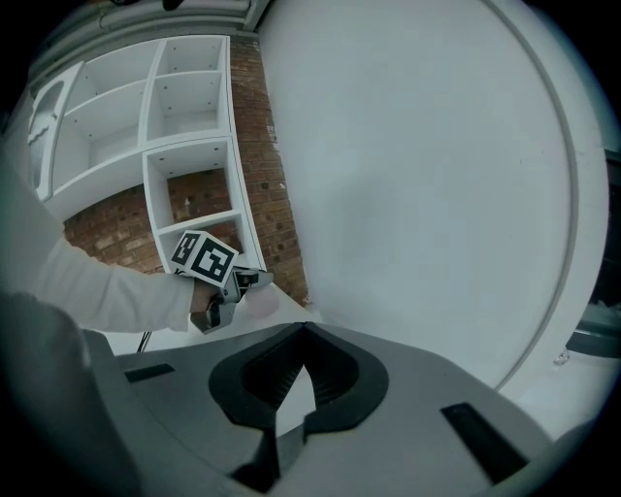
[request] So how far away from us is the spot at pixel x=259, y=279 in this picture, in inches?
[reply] About 11.0 inches from the camera.
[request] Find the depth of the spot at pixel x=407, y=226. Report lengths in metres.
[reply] 0.341 metres from the camera.
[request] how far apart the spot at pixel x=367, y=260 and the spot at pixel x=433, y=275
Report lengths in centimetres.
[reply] About 21.6 centimetres.
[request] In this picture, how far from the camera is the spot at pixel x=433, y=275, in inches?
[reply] 12.2 inches.
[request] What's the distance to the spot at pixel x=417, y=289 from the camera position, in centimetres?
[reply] That's 35.6 centimetres.
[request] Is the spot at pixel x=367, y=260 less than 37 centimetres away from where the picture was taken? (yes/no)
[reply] No.
